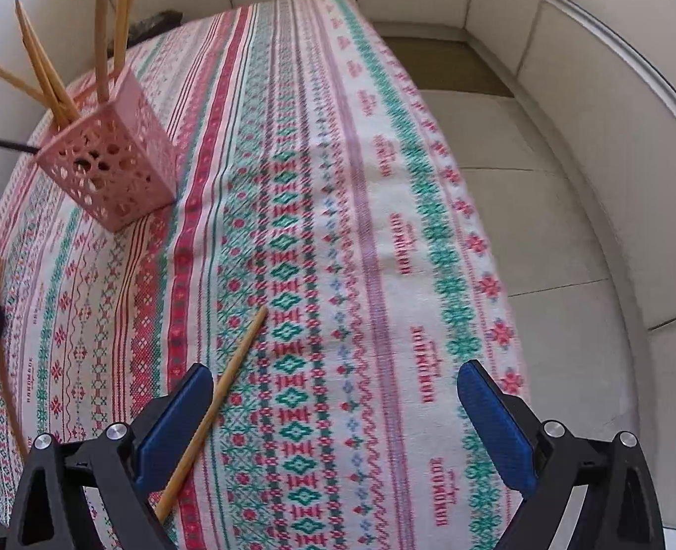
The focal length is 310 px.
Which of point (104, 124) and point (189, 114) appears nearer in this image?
point (104, 124)

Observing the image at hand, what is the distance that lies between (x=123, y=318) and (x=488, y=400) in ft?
0.703

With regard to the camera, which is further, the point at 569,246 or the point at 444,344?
the point at 569,246

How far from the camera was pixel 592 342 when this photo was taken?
17.32 inches

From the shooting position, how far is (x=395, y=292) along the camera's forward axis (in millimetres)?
169

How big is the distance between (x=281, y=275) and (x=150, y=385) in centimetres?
10.9

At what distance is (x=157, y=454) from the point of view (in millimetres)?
61

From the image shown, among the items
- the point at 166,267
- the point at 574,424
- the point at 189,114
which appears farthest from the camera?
the point at 574,424

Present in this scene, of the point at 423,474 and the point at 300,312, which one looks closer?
the point at 423,474

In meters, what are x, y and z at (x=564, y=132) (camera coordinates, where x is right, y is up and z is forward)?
(0.541, 0.345, 0.523)

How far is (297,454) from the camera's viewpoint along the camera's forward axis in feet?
0.451

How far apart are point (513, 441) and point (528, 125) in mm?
897

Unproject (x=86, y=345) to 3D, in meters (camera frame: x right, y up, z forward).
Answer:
(-0.186, -0.050, 0.164)

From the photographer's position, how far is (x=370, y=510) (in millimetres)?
123

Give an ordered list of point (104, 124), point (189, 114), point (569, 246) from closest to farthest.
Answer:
point (104, 124) → point (189, 114) → point (569, 246)

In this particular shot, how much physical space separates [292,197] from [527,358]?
480mm

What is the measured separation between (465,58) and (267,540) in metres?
1.222

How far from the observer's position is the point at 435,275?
17.2cm

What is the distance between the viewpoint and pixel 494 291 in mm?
167

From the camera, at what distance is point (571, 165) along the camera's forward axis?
54.2 centimetres

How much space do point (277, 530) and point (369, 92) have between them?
336mm

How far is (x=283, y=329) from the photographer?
16.5cm

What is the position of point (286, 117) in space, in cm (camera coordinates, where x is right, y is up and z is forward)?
(-4.4, 13.5, 23.5)
